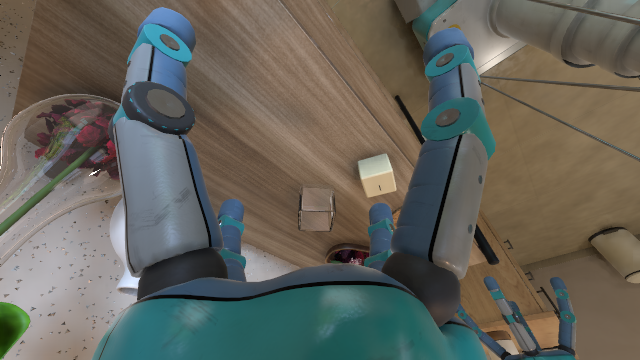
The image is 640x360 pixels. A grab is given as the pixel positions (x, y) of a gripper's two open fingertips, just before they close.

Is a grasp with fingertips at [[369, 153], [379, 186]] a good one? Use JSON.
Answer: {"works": true}

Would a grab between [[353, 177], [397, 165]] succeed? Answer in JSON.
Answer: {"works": true}

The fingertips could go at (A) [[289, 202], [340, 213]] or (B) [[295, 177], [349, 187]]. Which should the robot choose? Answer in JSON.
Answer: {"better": "A", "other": "misses"}

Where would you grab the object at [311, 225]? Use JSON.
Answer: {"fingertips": [[292, 204], [340, 205]]}

